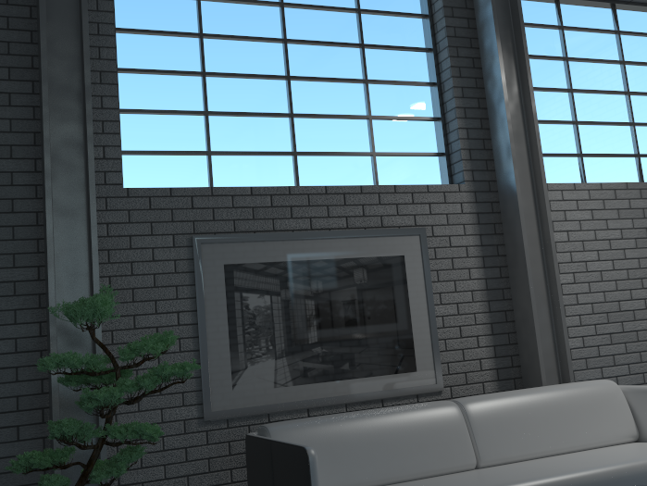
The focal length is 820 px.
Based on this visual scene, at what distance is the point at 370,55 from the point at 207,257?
73.1 inches

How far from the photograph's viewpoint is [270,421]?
464cm

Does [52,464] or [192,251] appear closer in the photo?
[52,464]

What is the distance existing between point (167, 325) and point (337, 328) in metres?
0.99

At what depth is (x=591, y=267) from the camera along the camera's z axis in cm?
564

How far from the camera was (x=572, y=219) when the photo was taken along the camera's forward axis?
222 inches

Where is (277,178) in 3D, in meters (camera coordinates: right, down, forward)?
(-0.29, -0.40, 5.09)

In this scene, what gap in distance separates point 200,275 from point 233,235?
30cm

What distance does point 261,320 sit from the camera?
4.69 metres

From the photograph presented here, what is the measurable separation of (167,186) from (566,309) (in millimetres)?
2754

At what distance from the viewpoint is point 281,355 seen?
471cm

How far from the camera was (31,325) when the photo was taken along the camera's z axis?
4254 millimetres

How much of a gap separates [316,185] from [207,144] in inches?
28.7

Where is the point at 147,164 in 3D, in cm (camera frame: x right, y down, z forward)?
(-103, -46, 480)

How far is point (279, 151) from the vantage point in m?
5.12

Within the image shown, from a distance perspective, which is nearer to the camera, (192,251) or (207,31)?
(192,251)

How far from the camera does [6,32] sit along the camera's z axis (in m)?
4.42

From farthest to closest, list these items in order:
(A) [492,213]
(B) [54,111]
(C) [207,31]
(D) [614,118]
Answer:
1. (D) [614,118]
2. (A) [492,213]
3. (C) [207,31]
4. (B) [54,111]

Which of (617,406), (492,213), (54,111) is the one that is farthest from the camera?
(492,213)

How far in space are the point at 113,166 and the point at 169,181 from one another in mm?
404

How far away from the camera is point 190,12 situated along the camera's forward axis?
503 centimetres

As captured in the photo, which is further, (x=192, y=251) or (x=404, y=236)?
(x=404, y=236)

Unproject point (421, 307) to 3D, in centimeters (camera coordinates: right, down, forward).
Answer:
(61, 40, 508)
